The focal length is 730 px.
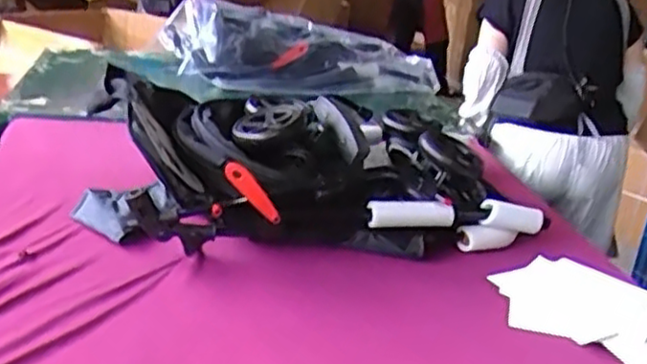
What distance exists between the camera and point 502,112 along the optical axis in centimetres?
116.1

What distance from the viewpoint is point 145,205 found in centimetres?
103.5

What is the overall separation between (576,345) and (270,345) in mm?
408

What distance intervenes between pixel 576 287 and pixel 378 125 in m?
0.377

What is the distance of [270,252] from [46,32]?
1.040 metres

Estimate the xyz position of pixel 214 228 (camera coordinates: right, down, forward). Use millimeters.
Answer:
(-157, 67, 1061)

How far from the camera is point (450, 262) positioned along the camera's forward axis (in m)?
1.069

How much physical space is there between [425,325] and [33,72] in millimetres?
1018

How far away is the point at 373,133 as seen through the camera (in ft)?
3.782

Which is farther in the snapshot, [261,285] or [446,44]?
[446,44]

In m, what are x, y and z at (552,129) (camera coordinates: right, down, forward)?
(0.350, -0.080, 1.117)

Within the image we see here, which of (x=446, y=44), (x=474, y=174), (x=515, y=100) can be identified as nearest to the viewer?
(x=474, y=174)

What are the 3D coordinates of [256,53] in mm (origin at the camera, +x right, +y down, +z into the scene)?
(-124, -239, 1358)

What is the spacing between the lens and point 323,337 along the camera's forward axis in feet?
3.401

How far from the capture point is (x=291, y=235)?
1074 mm

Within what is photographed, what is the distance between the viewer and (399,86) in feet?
4.326

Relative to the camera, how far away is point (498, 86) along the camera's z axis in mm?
1116

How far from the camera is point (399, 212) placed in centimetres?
106.9

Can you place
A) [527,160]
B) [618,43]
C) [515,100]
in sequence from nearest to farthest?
[618,43], [515,100], [527,160]

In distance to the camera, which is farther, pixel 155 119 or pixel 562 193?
pixel 562 193

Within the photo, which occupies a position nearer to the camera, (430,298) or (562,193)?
(430,298)

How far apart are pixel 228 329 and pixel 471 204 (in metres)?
0.389

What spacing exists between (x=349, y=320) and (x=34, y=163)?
24.29 inches
